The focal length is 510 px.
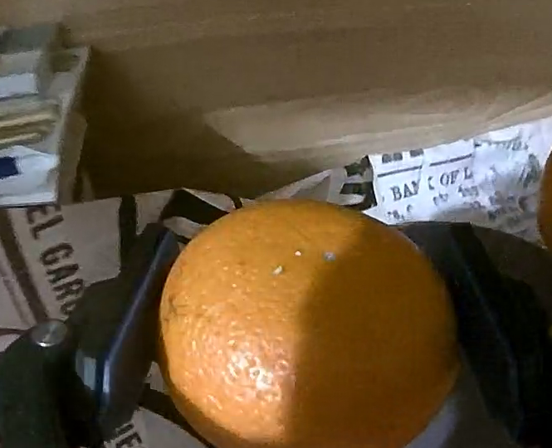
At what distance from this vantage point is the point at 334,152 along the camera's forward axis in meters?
0.317

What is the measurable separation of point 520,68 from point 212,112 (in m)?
0.203

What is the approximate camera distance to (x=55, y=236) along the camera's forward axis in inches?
6.83

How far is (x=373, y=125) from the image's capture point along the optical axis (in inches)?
12.18

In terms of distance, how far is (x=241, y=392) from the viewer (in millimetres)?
87

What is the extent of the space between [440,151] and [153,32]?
20.1 cm

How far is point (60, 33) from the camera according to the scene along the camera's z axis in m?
0.223

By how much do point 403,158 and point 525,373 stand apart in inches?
10.54

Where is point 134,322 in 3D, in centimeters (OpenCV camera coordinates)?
(-2.6, 1.9, 9.2)

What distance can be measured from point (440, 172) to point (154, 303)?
10.70 inches

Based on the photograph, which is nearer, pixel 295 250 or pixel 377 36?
pixel 295 250

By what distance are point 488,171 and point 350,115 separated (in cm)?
11.6

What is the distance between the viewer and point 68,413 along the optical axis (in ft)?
0.244

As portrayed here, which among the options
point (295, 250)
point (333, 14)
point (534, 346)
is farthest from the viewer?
point (333, 14)

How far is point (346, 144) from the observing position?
31.4 cm

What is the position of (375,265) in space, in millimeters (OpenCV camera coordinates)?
(18, 8, 95)

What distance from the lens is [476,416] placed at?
0.710 ft

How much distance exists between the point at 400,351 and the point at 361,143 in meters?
0.242

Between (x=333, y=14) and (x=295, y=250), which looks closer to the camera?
(x=295, y=250)

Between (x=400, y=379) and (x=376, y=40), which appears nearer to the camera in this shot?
(x=400, y=379)

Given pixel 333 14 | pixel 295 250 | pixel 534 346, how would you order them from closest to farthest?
pixel 534 346
pixel 295 250
pixel 333 14

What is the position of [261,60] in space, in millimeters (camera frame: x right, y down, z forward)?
(-8, -86, 260)

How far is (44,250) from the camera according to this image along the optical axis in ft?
0.569
